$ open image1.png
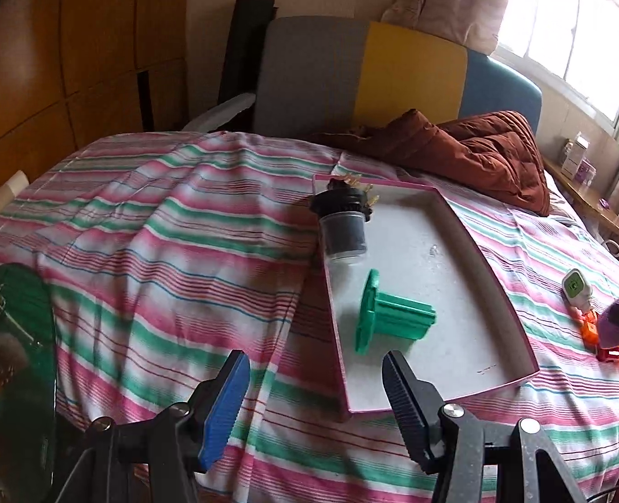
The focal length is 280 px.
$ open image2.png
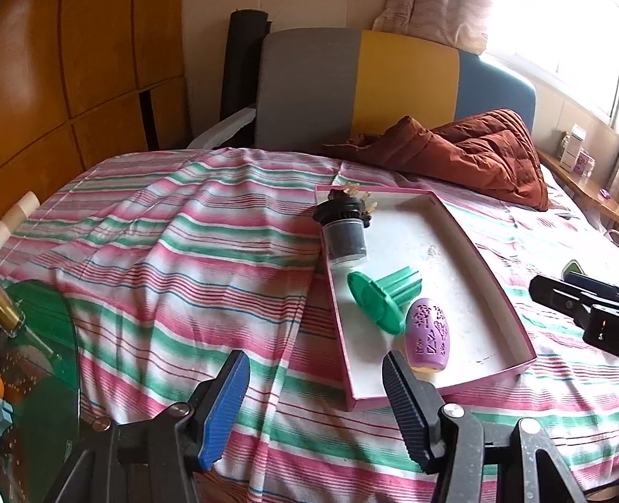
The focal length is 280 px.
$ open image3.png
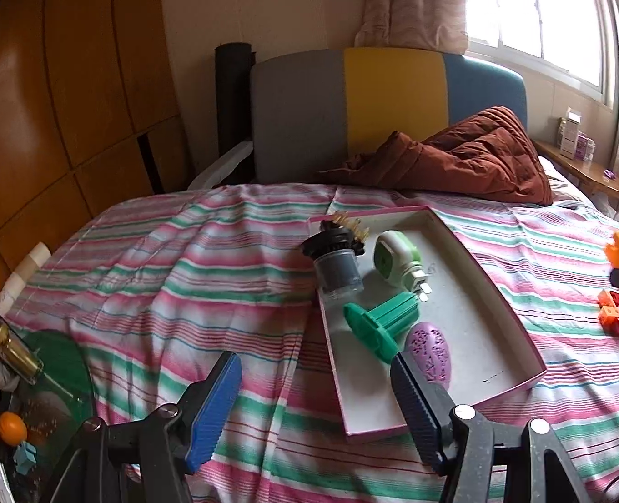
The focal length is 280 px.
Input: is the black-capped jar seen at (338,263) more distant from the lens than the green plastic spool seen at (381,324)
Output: yes
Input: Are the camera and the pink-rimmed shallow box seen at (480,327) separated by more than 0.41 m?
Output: no
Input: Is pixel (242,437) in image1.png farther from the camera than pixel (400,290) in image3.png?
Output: no
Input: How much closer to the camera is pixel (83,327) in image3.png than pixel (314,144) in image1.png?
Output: 0.207 m
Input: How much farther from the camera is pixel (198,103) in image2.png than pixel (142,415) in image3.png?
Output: 1.077 m
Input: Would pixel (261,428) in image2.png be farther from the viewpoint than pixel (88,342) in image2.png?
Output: no
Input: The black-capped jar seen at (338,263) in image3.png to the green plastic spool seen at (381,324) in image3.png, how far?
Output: ~0.080 m
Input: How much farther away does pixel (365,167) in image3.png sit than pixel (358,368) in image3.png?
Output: ~0.274 m
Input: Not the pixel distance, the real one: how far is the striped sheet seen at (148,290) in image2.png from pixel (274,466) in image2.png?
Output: ~0.219 m
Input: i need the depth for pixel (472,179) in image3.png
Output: ~0.455 m
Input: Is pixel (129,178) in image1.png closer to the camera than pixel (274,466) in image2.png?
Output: no
